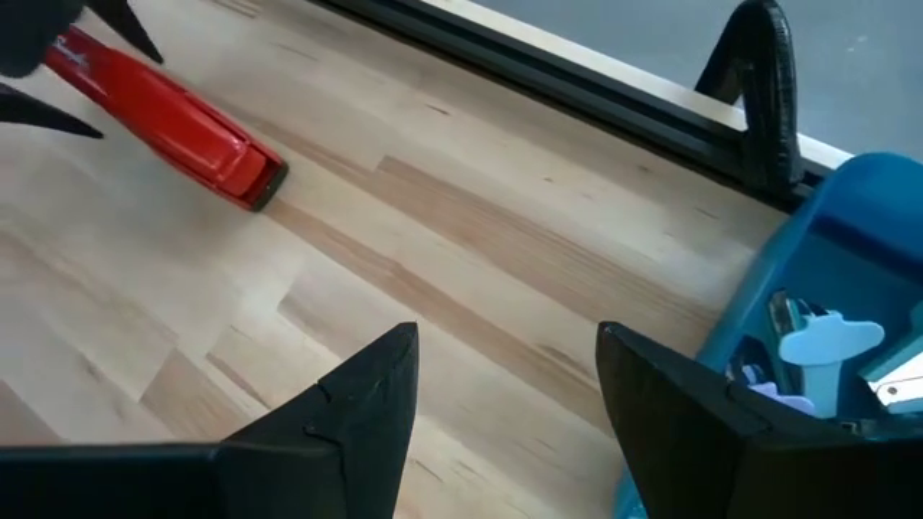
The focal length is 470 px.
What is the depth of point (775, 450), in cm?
5.3
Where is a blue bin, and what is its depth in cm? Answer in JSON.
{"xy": [808, 274], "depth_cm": 22.3}
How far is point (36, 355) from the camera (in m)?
0.296
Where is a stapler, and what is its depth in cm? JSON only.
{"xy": [160, 117], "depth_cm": 26.0}
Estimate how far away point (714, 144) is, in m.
0.236
